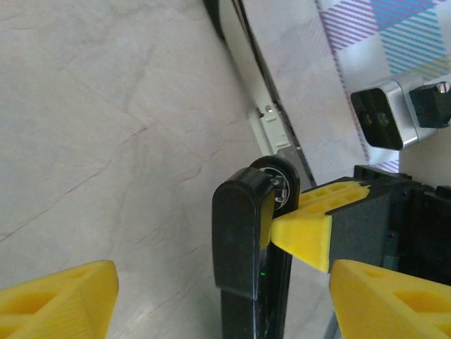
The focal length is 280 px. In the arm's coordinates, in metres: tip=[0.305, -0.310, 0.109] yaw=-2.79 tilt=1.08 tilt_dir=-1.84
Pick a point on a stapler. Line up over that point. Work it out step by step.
Stapler: pixel (243, 240)
Going straight down, the gripper lands at: (101, 273)
Gap right in the picture ≈ 0.037 m
Gap up in the picture ≈ 0.015 m
Picture right, in the arm's axes = (cos(yaw), sin(yaw)) = (cos(-2.79), sin(-2.79)) = (-0.939, -0.344)
Picture up, in the arm's axes = (-sin(yaw), cos(yaw)) = (0.344, -0.939)
Move = gap right * picture right + gap up * picture up = 0.037 * (-0.939, -0.344) + 0.015 * (0.344, -0.939) = (-0.030, -0.027) m
Goal = tip + move = (0.305, -0.310) + (-0.030, -0.027) = (0.275, -0.337) m
Distance to move = sqrt((-0.030)^2 + (-0.027)^2) = 0.040 m
Lined up already (within 0.02 m)? 0.040 >= 0.02, so no
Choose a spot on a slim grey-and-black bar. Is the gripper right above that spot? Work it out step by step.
Slim grey-and-black bar: pixel (243, 49)
Going straight down, the gripper lands at: (101, 273)
Gap right in the picture ≈ 0.091 m
Gap up in the picture ≈ 0.196 m
Picture right, in the arm's axes = (cos(yaw), sin(yaw)) = (cos(-2.79), sin(-2.79)) = (-0.939, -0.344)
Picture up, in the arm's axes = (-sin(yaw), cos(yaw)) = (0.344, -0.939)
Move = gap right * picture right + gap up * picture up = 0.091 * (-0.939, -0.344) + 0.196 * (0.344, -0.939) = (-0.018, -0.215) m
Goal = tip + move = (0.305, -0.310) + (-0.018, -0.215) = (0.287, -0.525) m
Distance to move = sqrt((-0.018)^2 + (-0.215)^2) = 0.216 m
Lined up (within 0.02 m)? 0.216 >= 0.02, so no
